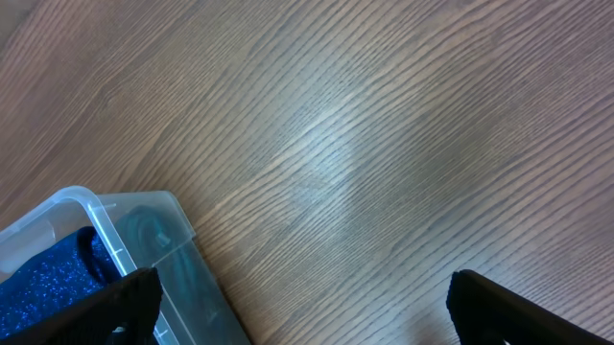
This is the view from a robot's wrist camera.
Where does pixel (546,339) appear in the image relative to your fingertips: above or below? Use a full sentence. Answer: Pixel (546,339) appears below the fingertips in the image.
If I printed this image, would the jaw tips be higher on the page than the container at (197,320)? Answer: Yes.
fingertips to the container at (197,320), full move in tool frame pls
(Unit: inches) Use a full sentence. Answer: My fingers reach the container once I move 4.8in to the left, 8.9in down and 6.9in forward.
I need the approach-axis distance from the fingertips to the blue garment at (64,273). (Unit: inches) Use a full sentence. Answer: Along the gripper's pointing direction, the blue garment at (64,273) lies ahead of the fingertips by 6.8in.
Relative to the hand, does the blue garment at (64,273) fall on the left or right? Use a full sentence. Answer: For alignment with the blue garment at (64,273), the direction of travel is left.
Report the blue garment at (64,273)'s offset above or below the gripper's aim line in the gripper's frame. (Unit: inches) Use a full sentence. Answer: The up/down offset of the blue garment at (64,273) from the tool axis, in the gripper's own frame, is 6.3in down.
